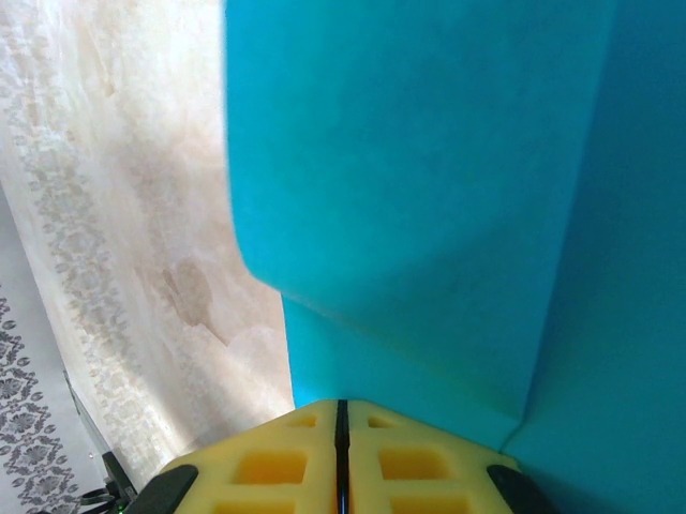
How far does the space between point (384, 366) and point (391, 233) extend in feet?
0.091

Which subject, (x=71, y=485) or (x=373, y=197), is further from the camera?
(x=71, y=485)

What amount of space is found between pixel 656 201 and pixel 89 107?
0.194m

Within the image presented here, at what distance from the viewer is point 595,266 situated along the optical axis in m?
0.050

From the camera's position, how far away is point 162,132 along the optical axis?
0.124 metres

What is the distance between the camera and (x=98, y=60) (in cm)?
14.7

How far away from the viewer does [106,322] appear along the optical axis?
0.898 feet

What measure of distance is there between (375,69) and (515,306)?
40mm

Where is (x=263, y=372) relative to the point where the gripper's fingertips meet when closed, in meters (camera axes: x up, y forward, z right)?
(0.003, 0.029, -0.024)

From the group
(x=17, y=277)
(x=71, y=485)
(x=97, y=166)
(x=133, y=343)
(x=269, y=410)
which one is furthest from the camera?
(x=71, y=485)

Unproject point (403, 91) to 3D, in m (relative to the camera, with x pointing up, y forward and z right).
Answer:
(0.024, 0.060, 0.009)

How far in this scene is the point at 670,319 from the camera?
0.046 metres

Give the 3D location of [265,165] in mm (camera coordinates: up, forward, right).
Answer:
(20, 88, -16)

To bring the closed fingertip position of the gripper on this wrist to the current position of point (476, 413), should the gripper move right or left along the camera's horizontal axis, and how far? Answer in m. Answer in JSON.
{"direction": "right", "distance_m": 0.021}

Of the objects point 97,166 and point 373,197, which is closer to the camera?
point 373,197

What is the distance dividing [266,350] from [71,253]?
248 mm

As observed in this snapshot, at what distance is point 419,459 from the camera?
0.232ft

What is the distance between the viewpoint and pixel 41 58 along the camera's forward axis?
0.658 feet

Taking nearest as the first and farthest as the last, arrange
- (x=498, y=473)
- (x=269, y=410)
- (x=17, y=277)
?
1. (x=498, y=473)
2. (x=269, y=410)
3. (x=17, y=277)

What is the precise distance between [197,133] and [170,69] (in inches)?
0.73

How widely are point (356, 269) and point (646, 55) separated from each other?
52mm

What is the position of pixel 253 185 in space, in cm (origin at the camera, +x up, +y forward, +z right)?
(1.7, 9.4, -2.0)

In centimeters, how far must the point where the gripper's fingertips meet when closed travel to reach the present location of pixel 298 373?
1.9

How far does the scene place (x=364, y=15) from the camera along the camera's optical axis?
60mm

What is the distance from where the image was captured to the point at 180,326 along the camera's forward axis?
6.48 inches

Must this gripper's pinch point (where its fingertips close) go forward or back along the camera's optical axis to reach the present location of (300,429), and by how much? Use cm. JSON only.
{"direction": "back", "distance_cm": 1.8}
